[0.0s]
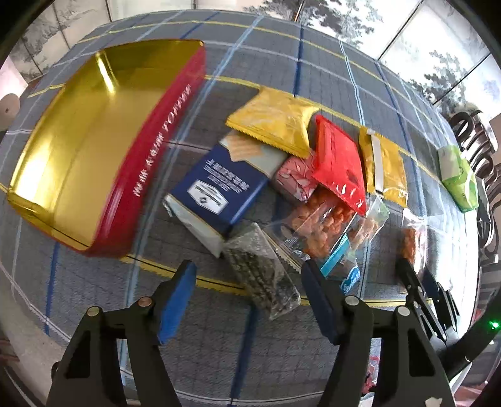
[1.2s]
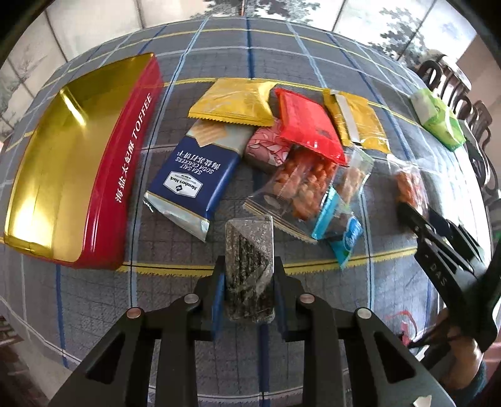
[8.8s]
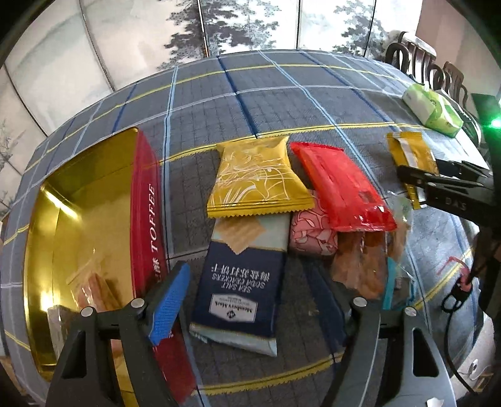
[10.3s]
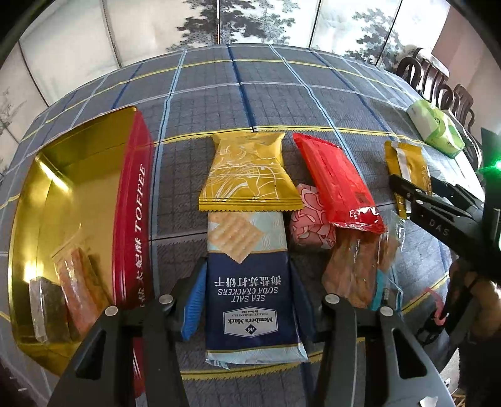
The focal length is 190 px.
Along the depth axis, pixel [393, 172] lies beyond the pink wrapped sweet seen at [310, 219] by 4.8 centimetres.
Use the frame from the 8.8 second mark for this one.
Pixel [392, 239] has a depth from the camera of 12.1 centimetres.
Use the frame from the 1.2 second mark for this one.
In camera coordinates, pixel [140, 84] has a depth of 13.0 centimetres.
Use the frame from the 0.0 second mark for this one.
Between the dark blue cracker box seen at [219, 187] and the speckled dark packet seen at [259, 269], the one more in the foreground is the speckled dark packet.
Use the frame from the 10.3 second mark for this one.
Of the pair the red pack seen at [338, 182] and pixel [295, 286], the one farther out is the red pack seen at [338, 182].
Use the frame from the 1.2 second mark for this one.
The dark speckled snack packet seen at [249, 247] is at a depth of 10.5 centimetres.
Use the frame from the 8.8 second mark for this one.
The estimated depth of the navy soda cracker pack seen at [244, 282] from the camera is 11.8 centimetres.
